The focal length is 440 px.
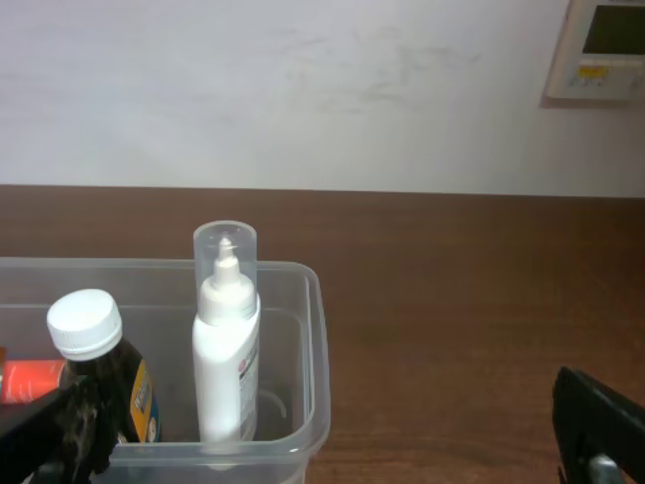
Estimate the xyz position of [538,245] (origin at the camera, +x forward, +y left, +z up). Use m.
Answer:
(0.513, -0.250, -0.004)

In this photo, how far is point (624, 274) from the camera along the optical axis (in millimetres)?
467

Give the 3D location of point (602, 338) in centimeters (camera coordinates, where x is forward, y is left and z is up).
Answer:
(37.7, -23.9, -8.2)

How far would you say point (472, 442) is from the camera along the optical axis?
28.2 cm

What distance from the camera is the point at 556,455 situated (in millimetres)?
87

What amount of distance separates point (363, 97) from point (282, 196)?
168mm

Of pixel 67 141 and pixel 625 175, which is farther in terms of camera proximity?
pixel 625 175

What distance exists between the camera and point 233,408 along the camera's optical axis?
222 mm

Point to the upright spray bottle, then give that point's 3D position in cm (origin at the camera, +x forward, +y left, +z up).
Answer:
[225, 356], at (20.6, 4.6, -5.4)

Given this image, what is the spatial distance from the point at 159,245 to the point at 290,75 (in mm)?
267

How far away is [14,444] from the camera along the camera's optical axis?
0.064 m

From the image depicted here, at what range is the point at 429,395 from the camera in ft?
1.031

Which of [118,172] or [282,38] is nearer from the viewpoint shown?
[282,38]

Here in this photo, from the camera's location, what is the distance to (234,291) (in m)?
0.207

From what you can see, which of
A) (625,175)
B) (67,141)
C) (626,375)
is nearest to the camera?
(626,375)

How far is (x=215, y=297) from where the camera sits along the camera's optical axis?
8.12 inches

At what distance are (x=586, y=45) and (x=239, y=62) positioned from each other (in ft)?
1.395

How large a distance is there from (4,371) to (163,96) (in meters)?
0.402
